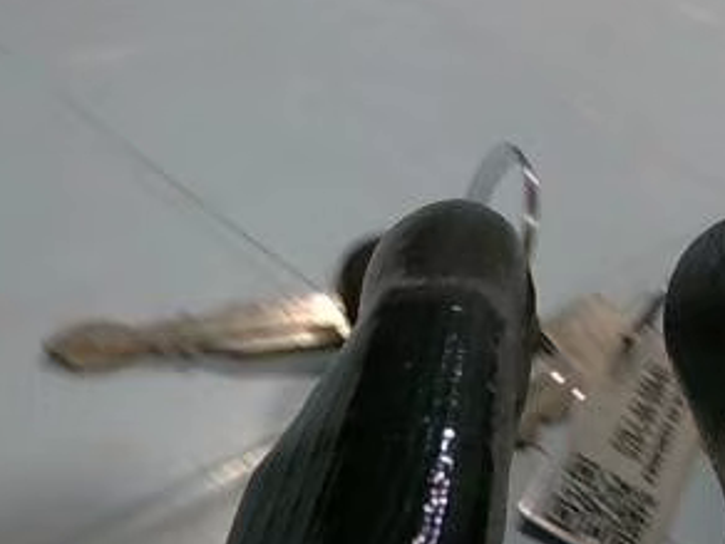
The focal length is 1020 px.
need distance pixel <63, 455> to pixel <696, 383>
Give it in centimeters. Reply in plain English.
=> Roughly 9.1 cm in a straight line.
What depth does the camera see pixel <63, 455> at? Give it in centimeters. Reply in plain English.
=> Pixel <63, 455> sits about 14.7 cm away.
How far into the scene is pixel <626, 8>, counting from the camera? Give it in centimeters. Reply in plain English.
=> I'd estimate 33.5 cm.
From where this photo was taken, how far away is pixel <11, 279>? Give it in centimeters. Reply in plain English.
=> I'd say 17.1 cm.
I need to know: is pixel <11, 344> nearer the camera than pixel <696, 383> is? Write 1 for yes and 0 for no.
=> 0
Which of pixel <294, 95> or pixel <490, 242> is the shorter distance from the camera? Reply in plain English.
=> Pixel <490, 242> is in front.
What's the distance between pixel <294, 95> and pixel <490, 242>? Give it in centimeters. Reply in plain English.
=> Best guess: 15.3 cm.
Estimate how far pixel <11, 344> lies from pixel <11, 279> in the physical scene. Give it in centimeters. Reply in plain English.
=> approx 1.5 cm
